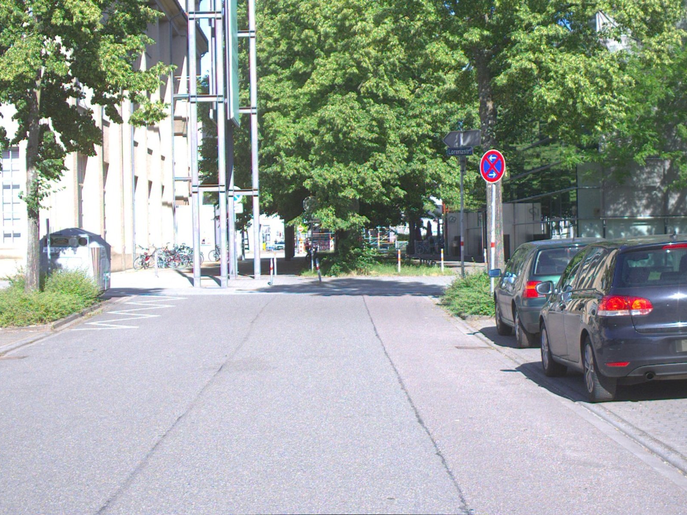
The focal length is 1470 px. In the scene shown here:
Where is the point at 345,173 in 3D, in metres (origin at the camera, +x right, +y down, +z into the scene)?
(0.07, -2.78, 48.99)

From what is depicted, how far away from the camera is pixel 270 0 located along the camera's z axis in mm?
54617

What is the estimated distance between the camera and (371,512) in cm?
823

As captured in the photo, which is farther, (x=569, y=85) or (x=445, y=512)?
(x=569, y=85)

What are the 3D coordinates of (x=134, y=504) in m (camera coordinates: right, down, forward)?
(-1.21, 1.42, 8.53)

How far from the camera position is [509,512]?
27.0 ft

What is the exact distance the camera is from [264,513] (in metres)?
8.31

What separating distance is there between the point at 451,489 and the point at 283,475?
3.89ft

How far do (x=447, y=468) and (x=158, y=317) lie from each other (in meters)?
19.2

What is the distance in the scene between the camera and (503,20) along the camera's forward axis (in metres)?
28.9

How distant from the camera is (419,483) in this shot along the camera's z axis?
30.0 ft

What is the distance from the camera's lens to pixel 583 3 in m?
26.2

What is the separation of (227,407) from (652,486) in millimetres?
5285

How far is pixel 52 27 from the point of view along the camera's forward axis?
27.5 meters

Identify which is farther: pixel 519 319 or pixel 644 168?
pixel 644 168

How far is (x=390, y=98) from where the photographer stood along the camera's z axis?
5102cm

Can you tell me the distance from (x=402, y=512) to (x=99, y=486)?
2038mm

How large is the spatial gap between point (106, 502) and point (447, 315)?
1916 cm

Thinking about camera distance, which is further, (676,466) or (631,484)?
(676,466)

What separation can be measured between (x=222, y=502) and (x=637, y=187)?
4496 centimetres

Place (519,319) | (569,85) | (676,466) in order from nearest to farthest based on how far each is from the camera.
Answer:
(676,466) → (519,319) → (569,85)

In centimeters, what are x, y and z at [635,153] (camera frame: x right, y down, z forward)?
(972, -344, 4899)

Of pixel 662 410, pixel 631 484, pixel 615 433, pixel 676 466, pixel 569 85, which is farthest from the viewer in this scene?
pixel 569 85
